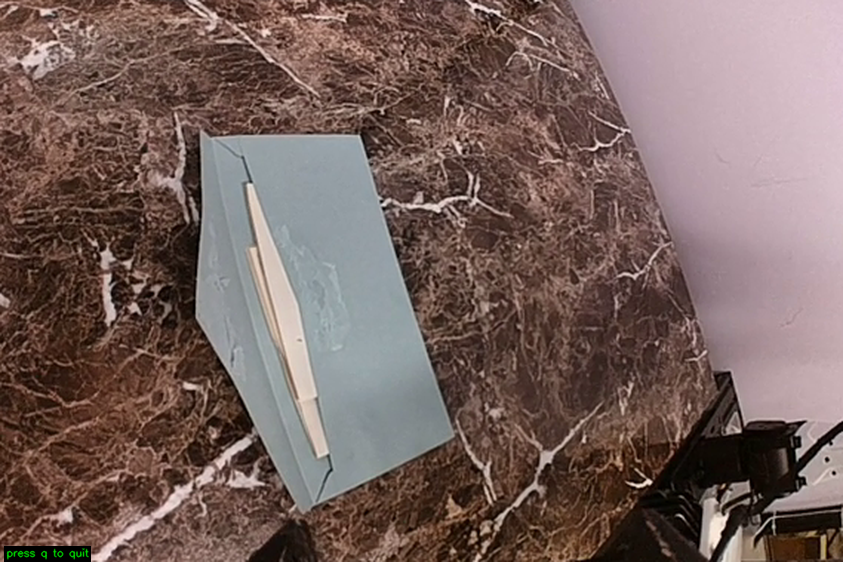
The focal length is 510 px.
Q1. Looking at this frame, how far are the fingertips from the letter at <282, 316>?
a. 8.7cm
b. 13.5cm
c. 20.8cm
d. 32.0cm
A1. c

